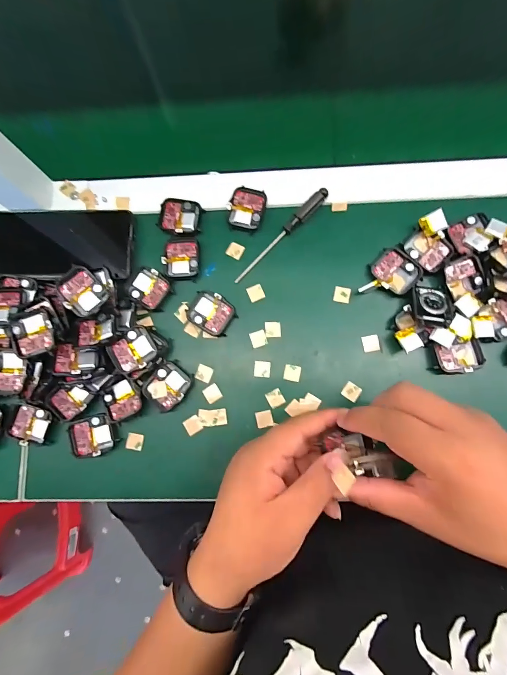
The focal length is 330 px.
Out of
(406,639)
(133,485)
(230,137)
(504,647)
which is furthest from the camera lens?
(230,137)

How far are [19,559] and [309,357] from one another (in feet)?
4.118

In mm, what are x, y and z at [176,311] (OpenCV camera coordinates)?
(-80, -28, 343)

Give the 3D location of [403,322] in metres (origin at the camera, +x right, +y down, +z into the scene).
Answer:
(0.147, -0.015, 0.321)

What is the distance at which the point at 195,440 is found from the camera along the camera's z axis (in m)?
0.326

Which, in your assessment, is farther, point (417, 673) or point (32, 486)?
point (32, 486)

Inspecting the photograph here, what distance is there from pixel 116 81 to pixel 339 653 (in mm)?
851

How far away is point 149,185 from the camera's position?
1.205 feet

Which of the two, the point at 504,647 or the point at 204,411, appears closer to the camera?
the point at 504,647

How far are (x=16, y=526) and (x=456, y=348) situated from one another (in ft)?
4.219

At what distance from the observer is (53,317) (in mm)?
308

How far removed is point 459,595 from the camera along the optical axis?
0.219m

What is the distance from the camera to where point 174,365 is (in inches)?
13.01

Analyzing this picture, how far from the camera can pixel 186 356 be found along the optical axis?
0.336 m

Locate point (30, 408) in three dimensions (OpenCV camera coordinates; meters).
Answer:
(-0.224, 0.072, 0.329)

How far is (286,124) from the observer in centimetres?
78.1

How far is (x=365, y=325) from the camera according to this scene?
0.330 metres

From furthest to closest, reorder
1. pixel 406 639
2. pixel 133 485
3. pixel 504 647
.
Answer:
1. pixel 133 485
2. pixel 406 639
3. pixel 504 647

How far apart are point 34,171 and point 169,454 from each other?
32.1 cm

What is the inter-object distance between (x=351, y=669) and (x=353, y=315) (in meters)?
0.263

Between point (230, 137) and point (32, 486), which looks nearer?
point (32, 486)

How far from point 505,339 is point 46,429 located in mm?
458

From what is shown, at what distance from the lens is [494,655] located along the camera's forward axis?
181 mm
